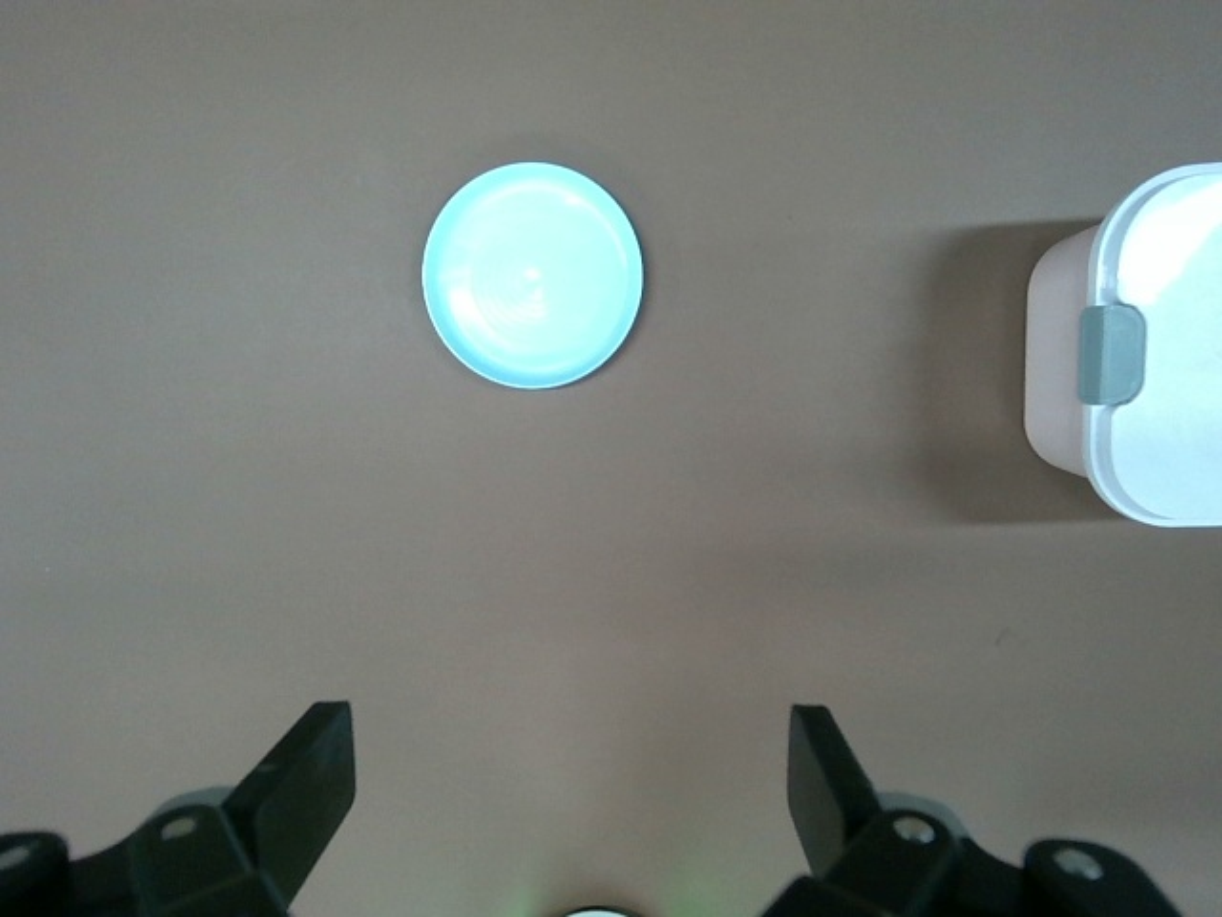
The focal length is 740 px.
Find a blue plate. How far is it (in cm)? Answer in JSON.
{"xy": [535, 276], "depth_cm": 62.9}
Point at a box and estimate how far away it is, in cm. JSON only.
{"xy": [1146, 365], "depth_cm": 48.3}
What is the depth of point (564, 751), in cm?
69.6
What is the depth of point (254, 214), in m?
0.63
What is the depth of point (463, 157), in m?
0.62
